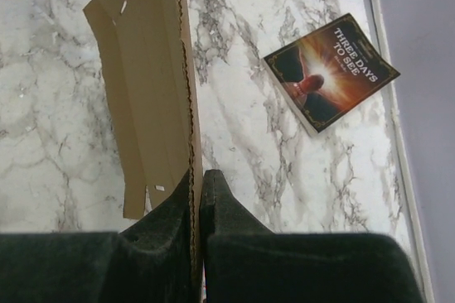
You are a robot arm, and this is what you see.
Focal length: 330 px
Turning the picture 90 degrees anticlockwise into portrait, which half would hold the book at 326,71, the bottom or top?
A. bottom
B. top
B
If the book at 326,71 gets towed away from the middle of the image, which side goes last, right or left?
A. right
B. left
B
